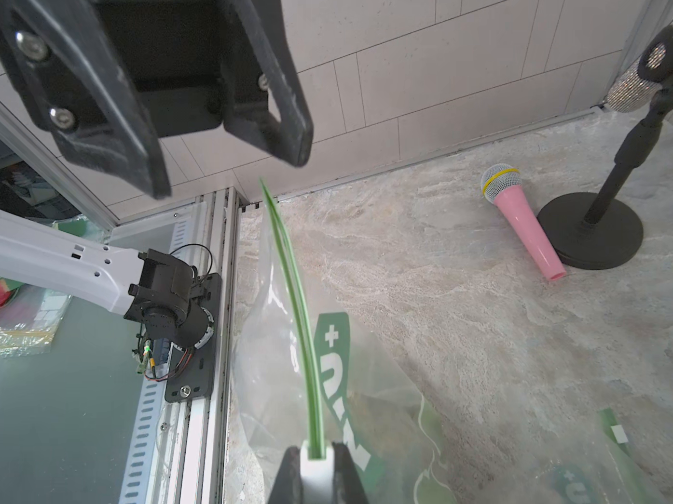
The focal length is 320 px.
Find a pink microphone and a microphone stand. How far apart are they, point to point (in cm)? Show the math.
Pink microphone: pixel (502, 192), depth ~ 46.4 cm
Microphone stand: pixel (593, 230), depth ~ 42.6 cm
Difference across the image ~ 11.1 cm
Depth difference = 46.4 - 42.6 = 3.8 cm
Total distance = sqrt(difference across the image**2 + depth difference**2) = sqrt(11.1**2 + 3.8**2) = 11.7 cm
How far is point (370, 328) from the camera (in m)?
0.45
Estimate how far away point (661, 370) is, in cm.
34.3
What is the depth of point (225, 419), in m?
0.46
